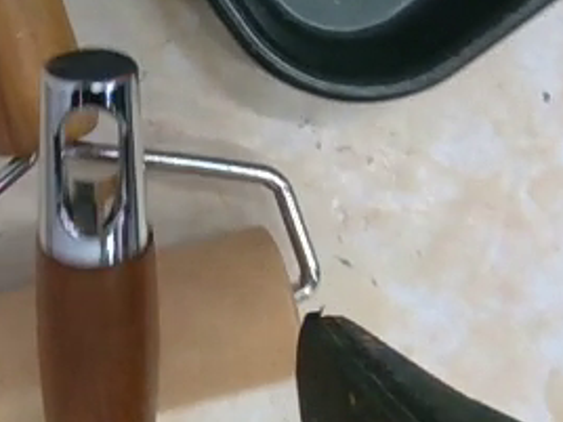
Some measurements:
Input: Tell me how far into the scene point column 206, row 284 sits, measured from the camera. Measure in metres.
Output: 0.226m
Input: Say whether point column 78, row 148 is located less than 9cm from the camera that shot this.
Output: no
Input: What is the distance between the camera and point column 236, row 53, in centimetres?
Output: 24.2cm
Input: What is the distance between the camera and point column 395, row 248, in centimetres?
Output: 26.1cm
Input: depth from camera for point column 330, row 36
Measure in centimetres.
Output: 24.2cm
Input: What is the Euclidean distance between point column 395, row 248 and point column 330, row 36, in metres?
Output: 0.061m
